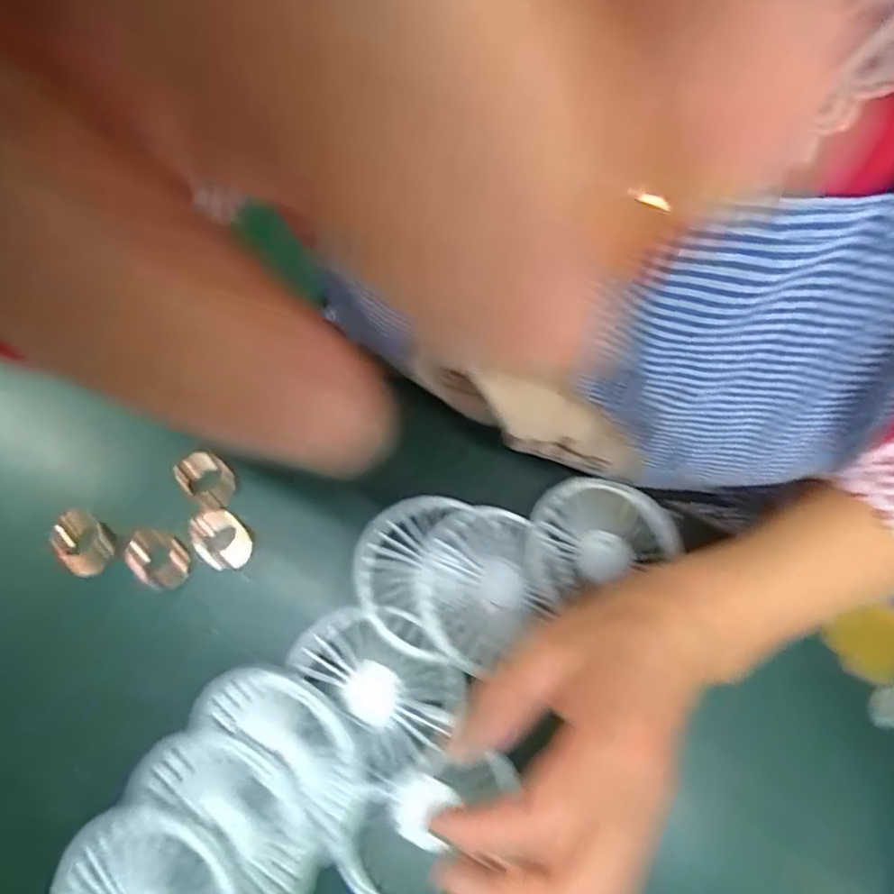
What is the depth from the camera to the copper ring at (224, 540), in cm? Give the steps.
Edge pixels: (190, 540), (252, 540)
Physical size across the line of sight ≈ 3.5 cm
Size in the image = 252 - 190 = 62 px
Focal length ≈ 580 px
Distance = focal length · physical size / size in the image = 580 · 3.5 / 62 = 32.7 cm
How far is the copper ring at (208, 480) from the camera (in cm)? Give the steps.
Edge pixels: (182, 458), (229, 505)
Physical size across the line of sight ≈ 3.8 cm
Size in the image = √((229 - 182)² + (505 - 458)²) = 66 px
Distance = focal length · physical size / size in the image = 580 · 3.8 / 66 = 33.4 cm
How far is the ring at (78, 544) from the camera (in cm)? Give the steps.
Edge pixels: (54, 523), (107, 565)
Physical size across the line of sight ≈ 3.7 cm
Size in the image = √((107 - 54)² + (565 - 523)²) = 68 px
Distance = focal length · physical size / size in the image = 580 · 3.7 / 68 = 31.6 cm
